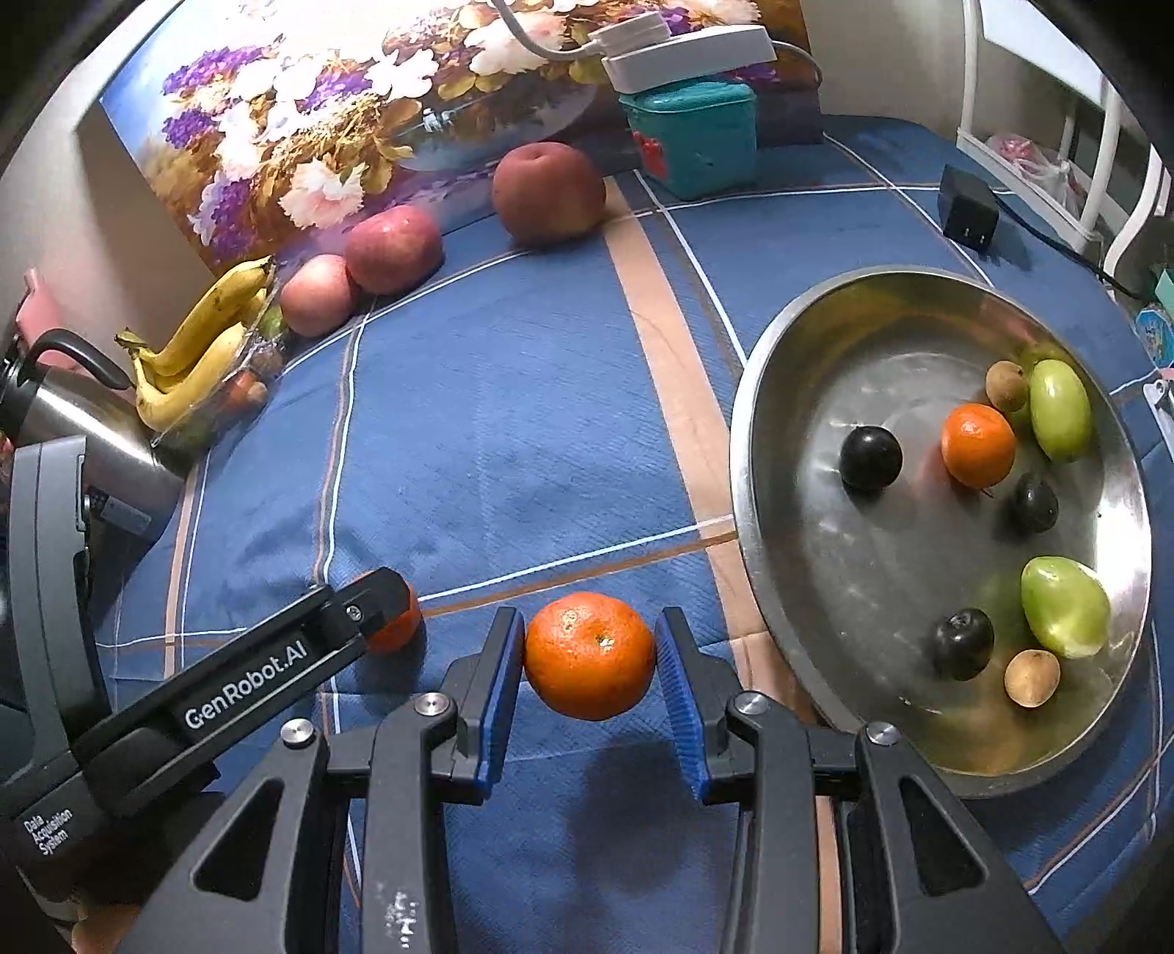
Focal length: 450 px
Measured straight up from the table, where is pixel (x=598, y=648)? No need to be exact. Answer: 6 centimetres.
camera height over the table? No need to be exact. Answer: 17 centimetres.
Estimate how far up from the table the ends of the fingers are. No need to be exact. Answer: 4 centimetres.
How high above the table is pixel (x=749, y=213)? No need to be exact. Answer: 0 centimetres.
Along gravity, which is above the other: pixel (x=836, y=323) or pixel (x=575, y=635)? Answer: Pixel (x=575, y=635).
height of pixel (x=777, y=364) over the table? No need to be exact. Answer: 3 centimetres.
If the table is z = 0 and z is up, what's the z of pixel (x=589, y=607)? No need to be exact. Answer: 6 centimetres.
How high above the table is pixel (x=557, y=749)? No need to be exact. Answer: 0 centimetres.
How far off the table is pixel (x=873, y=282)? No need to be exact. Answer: 3 centimetres.
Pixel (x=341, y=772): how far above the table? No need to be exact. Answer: 11 centimetres.
